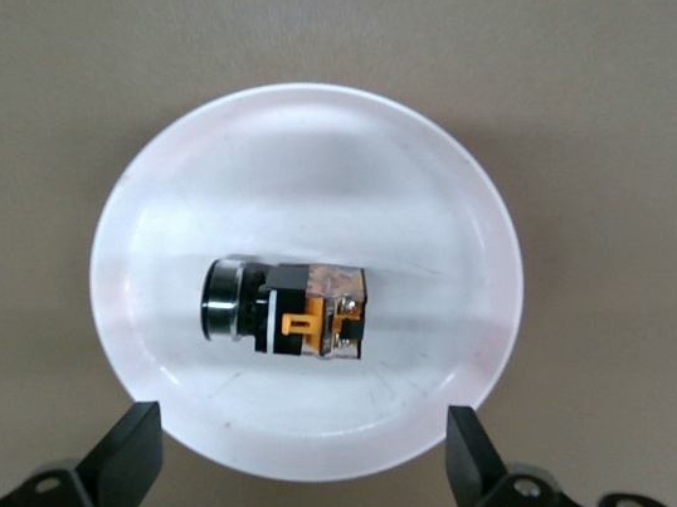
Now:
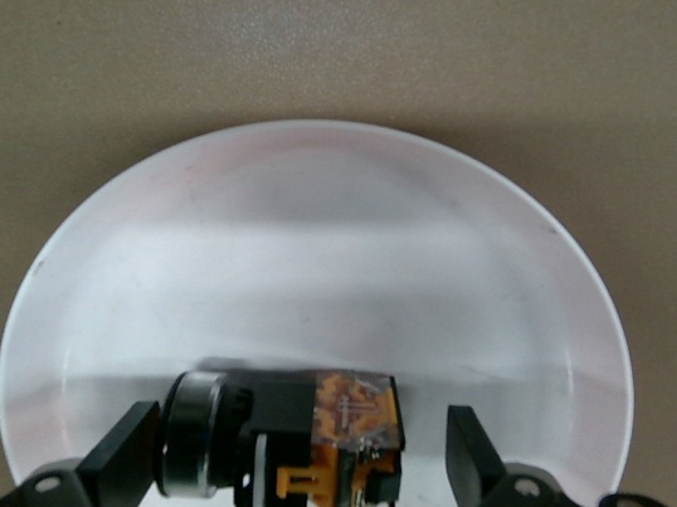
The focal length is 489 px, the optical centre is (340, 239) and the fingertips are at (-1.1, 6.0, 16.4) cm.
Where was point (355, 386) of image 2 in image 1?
[336, 273]
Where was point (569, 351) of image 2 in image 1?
[484, 253]
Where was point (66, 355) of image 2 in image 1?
[134, 250]
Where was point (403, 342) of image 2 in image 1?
[370, 244]
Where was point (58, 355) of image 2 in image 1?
[129, 249]
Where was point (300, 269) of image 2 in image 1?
[299, 191]
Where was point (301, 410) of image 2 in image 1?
[299, 281]
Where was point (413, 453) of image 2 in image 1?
[378, 327]
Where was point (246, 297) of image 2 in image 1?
[260, 210]
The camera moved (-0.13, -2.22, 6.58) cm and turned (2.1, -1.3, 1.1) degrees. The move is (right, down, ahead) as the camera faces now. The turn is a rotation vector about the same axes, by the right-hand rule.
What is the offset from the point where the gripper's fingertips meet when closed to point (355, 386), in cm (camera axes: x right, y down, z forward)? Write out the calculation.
In image 1: (336, 273)
Lens distortion: small
With the camera's turn undone = (336, 273) rotated by (-2.1, 1.3, -1.1) degrees = (348, 291)
Disparity in y = 291 - 386 = -95 px
Pixels from centre = 291 - 239 = 52 px
Depth = (focal length × move down - pixels from centre × move ahead) / disparity = (489 × (-2.22) - 52 × 6.58) / (-95) = (-1085.58 - 342.16) / (-95) = -1427.74 / (-95) = 15.0 cm
Right of the camera = (x - centre x) × depth / focal length = (355 - 340) × 15.0 / 489 = 0.5 cm
Down from the camera = (y - centre y) × depth / focal length = (386 - 239) × 15.0 / 489 = 4.5 cm
From the fingertips = (right, down, depth) - fingertips = (0.5, 4.5, 15.0) - (-1.1, 6.0, 16.4) = (1.6, -1.5, -1.4) cm
Is that point where the fingertips would close? maybe
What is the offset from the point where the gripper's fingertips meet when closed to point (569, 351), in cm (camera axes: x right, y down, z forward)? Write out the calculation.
In image 1: (484, 253)
Lens distortion: small
With the camera's turn undone = (484, 253) rotated by (-2.1, 1.3, -1.1) degrees = (497, 268)
Disparity in y = 268 - 351 = -83 px
Pixels from centre = 268 - 239 = 29 px
Depth = (focal length × move down - pixels from centre × move ahead) / disparity = (489 × (-2.22) - 29 × 6.58) / (-83) = (-1085.58 - 190.82) / (-83) = -1276.4 / (-83) = 15.4 cm
Right of the camera = (x - centre x) × depth / focal length = (569 - 340) × 15.4 / 489 = 7.2 cm
Down from the camera = (y - centre y) × depth / focal length = (351 - 239) × 15.4 / 489 = 3.5 cm
From the fingertips = (right, down, depth) - fingertips = (7.2, 3.5, 15.4) - (-1.1, 6.0, 16.4) = (8.3, -2.5, -1.0) cm
Is that point where the fingertips would close? no
